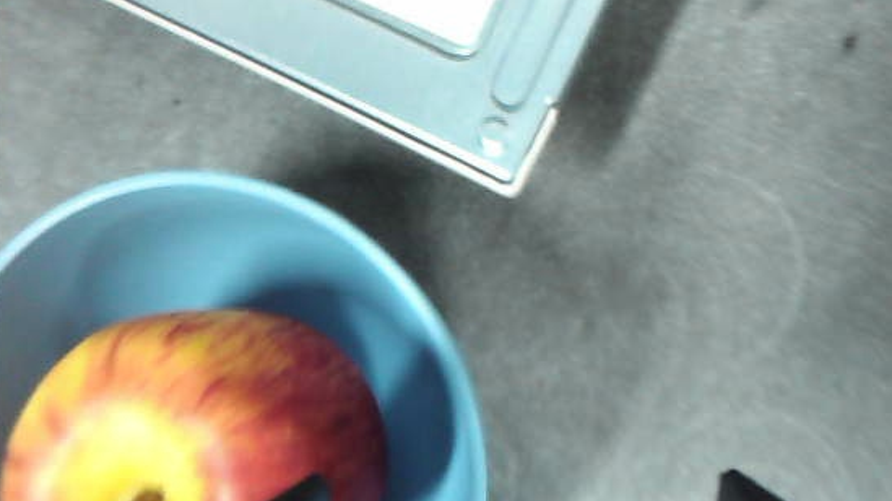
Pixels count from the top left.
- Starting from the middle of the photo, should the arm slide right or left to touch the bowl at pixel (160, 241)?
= left
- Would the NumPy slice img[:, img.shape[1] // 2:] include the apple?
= no
